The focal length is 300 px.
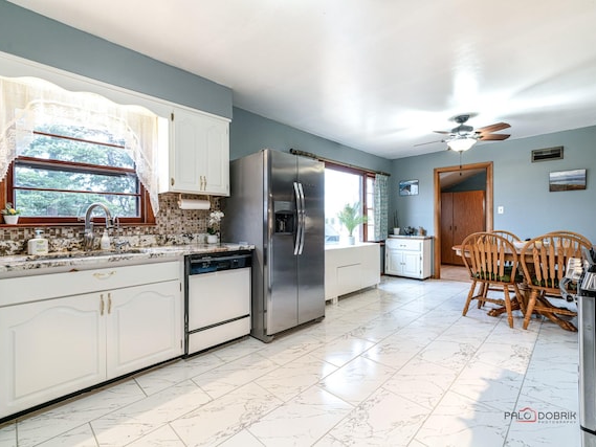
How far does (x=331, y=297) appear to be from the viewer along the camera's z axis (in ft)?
13.2

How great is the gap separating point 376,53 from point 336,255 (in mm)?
2485

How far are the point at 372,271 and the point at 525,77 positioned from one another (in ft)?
10.1

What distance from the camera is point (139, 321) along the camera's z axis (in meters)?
2.08

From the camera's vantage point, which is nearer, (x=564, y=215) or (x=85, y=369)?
(x=85, y=369)

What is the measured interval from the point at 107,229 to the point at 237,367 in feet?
4.98

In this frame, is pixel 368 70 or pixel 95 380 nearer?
pixel 95 380

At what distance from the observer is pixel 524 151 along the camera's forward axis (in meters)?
4.83

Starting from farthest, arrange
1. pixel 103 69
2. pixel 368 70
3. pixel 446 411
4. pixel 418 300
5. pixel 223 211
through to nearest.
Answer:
pixel 418 300 > pixel 223 211 > pixel 368 70 > pixel 103 69 > pixel 446 411

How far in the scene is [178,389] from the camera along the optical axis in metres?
1.97

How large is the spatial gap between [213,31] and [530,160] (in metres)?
5.06

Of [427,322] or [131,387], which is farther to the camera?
[427,322]

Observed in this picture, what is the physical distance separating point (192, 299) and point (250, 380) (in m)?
0.77

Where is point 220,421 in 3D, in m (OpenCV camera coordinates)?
(-0.44, 1.12, 1.66)

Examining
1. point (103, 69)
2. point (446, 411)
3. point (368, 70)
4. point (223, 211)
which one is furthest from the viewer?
point (223, 211)

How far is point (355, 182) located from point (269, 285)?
3.39 metres

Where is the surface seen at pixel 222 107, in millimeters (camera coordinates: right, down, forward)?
(-746, -1144, 2905)

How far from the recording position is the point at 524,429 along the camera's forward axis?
1615 mm

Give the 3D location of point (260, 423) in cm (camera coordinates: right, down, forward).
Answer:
(-21, 111, 164)

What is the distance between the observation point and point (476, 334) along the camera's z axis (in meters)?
2.94

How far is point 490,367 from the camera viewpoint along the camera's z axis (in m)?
2.27

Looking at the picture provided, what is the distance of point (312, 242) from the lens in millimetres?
3178

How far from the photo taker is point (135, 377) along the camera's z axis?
2.11 metres
